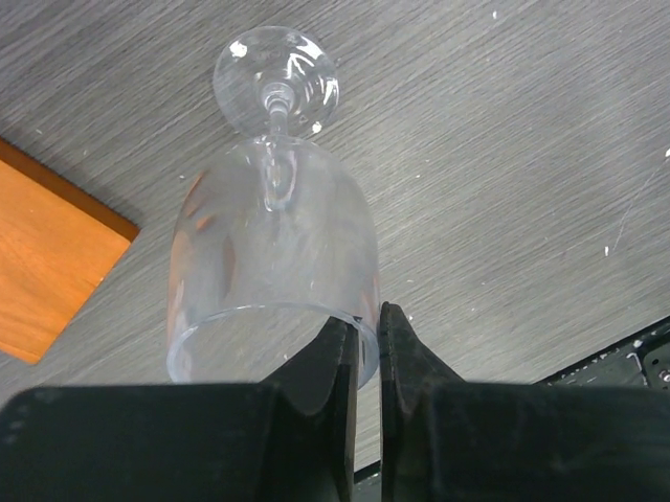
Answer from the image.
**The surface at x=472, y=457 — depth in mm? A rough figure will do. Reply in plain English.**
31 mm from the camera.

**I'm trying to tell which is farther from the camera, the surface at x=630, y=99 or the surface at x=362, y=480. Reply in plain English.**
Looks like the surface at x=362, y=480.

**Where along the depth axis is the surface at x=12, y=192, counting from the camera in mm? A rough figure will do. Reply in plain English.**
265 mm from the camera.

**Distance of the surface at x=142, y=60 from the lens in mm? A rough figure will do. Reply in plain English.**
255 mm.

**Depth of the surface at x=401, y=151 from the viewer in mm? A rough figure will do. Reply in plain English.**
Approximately 285 mm.

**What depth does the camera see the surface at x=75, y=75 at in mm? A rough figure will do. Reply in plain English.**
The surface at x=75, y=75 sits about 257 mm away.

